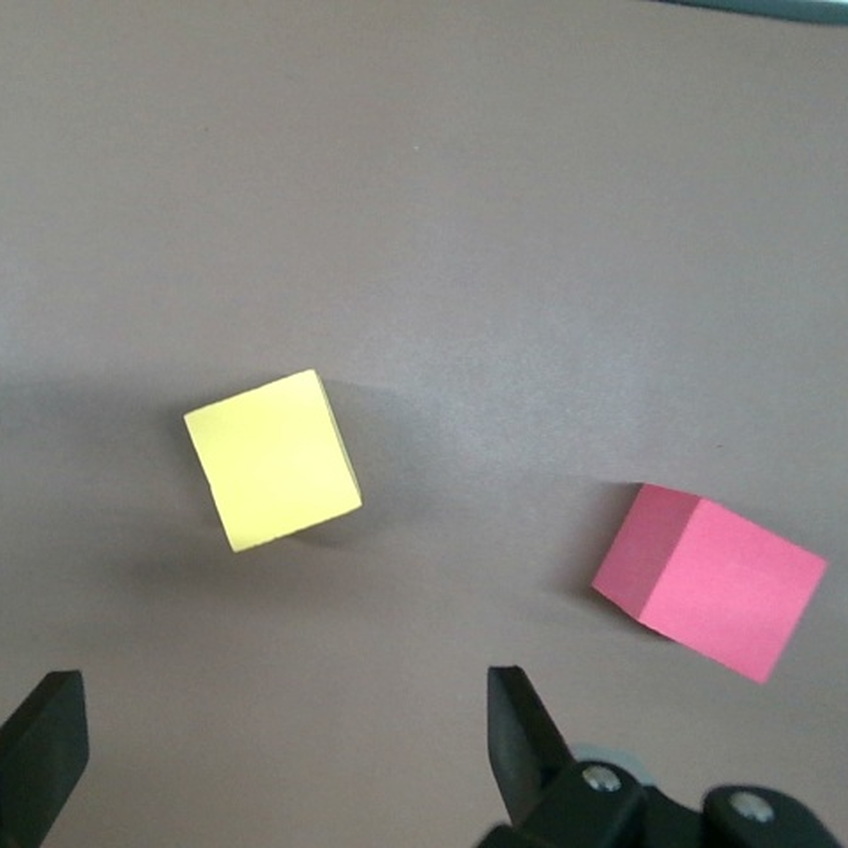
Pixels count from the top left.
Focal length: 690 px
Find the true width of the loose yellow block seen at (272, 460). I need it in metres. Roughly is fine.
Something like 0.06 m.
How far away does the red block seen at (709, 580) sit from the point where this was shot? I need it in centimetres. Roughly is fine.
Around 29 cm.
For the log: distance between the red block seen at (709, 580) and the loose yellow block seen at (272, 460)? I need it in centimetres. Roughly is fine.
About 19 cm apart.
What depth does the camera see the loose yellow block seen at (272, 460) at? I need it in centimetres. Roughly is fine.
Roughly 29 cm from the viewpoint.
